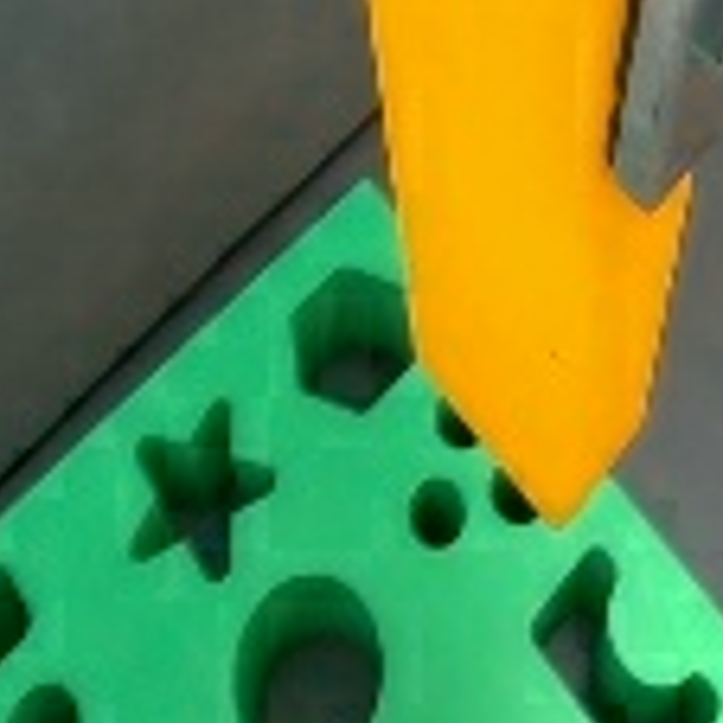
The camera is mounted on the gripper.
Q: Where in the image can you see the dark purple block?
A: I can't spot any dark purple block.
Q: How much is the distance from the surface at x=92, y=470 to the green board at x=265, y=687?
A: approx. 92 mm
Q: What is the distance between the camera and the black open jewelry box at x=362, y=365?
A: I'd need a view that shows the black open jewelry box, and this one doesn't.
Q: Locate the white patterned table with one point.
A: I can't answer that: there isn't a white patterned table in the photo.
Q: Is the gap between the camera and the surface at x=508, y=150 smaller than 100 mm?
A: no
